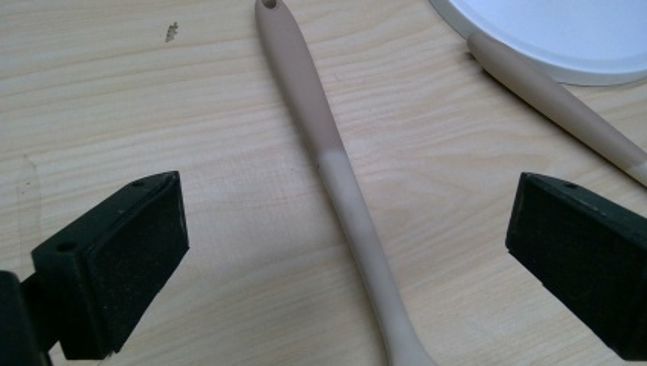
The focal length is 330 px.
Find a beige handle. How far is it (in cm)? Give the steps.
Pixel: (508, 66)
Edge pixels: (551, 119), (571, 93)
Apparent size = √((571 − 551)² + (119 − 93)²) = 33 px
Real size ≈ 1.8 cm
Distance from the camera = focal length × real size ÷ apparent size = 330 × 1.8 ÷ 33 = 18.0 cm
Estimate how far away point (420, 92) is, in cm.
20.1
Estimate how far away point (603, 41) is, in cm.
21.9
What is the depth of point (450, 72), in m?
0.209
